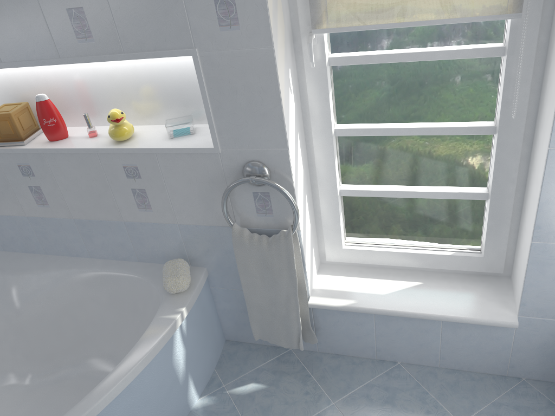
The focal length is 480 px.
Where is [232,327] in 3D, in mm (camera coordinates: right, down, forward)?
(-206, 544, 2188)

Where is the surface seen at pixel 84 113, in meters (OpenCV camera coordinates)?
(-0.74, -0.36, 1.85)

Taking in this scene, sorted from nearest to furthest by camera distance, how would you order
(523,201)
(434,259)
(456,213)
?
1. (523,201)
2. (456,213)
3. (434,259)

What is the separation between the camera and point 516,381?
1865mm

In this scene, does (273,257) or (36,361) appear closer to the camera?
(273,257)

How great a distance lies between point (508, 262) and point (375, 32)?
3.32 feet

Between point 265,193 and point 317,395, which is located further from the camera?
point 317,395

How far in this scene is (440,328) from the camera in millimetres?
1843

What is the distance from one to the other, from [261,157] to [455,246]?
0.84 metres

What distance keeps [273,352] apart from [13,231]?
4.34 feet

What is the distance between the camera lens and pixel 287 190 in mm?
1633

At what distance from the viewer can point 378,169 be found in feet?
5.78

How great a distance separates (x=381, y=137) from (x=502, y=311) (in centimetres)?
77

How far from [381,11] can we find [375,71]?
19 centimetres

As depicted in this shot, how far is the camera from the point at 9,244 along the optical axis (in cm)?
230

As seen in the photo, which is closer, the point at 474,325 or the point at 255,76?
the point at 255,76

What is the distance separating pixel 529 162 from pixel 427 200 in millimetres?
355

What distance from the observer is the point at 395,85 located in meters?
1.57

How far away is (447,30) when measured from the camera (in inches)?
56.5

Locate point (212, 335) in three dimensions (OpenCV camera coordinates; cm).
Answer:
(-28, 56, 209)

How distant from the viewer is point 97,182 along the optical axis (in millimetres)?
1903

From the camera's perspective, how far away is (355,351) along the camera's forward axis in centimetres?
205

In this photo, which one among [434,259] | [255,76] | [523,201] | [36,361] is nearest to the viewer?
[255,76]
